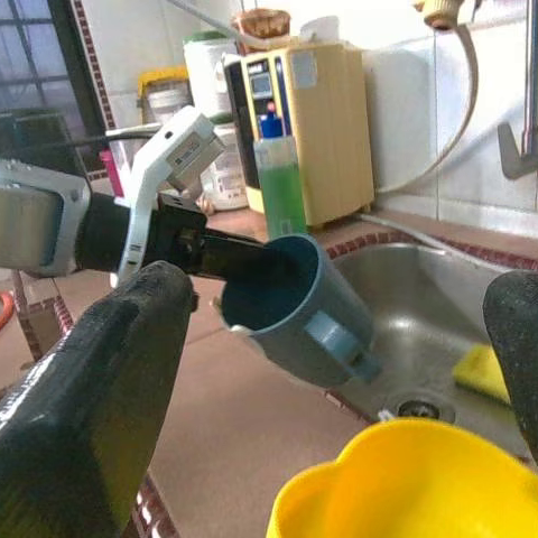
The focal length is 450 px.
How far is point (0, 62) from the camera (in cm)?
107.5
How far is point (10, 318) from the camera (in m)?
0.855
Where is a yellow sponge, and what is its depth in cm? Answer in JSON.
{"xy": [476, 370], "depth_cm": 57.8}
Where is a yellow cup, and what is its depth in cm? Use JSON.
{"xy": [413, 476], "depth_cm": 21.8}
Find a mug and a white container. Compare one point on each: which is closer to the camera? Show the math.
Mug: at (311, 322), depth ≈ 26.4 cm
White container: at (205, 49), depth ≈ 86.7 cm
Comparison: 26.4 < 86.7
Answer: mug
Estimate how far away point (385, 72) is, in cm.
74.0
